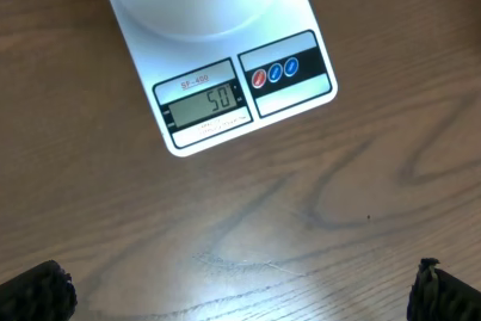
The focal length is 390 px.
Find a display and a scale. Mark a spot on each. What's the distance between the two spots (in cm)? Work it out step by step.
Display: at (214, 100), depth ≈ 31.4 cm
Scale: at (230, 56), depth ≈ 31.3 cm
Gap across the image ≈ 3.8 cm
Depth gap = 31.4 − 31.3 = 0.1 cm
Total distance = √(gap across the image² + depth gap²) = √(3.8² + 0.1²) = 3.8 cm
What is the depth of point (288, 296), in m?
0.33
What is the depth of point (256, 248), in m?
0.33
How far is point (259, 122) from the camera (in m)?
0.32
